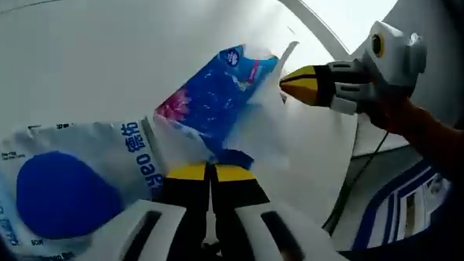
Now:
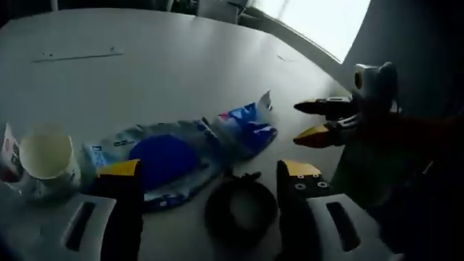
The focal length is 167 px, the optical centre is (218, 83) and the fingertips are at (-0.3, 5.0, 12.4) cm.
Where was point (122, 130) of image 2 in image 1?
[10, 134]
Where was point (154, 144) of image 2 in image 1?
[38, 169]
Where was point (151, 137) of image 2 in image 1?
[41, 154]
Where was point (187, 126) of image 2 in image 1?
[106, 135]
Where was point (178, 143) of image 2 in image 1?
[81, 172]
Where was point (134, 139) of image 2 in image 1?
[25, 150]
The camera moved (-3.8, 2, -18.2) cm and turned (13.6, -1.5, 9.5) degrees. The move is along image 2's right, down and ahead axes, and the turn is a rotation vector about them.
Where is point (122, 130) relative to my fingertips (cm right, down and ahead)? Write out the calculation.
Match in image 1: (10, 134)
Lens distortion: too large to triangulate
Depth ≈ 23.2 cm
Right of the camera ≈ -15.7 cm
Down from the camera ≈ 7.6 cm
From the fingertips = (right, down, depth) - fingertips = (-15.7, 7.6, 23.2) - (-0.3, 5.0, 12.4) = (-15.4, 2.6, 10.8) cm
Would the fingertips close on that exact spot? no
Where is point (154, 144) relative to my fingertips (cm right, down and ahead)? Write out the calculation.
Match in image 1: (38, 169)
Lens distortion: too large to triangulate
Depth ≈ 23.5 cm
Right of the camera ≈ -10.1 cm
Down from the camera ≈ 9.5 cm
From the fingertips = (right, down, depth) - fingertips = (-10.1, 9.5, 23.5) - (-0.3, 5.0, 12.4) = (-9.8, 4.5, 11.1) cm
Would the fingertips close on that exact spot? no
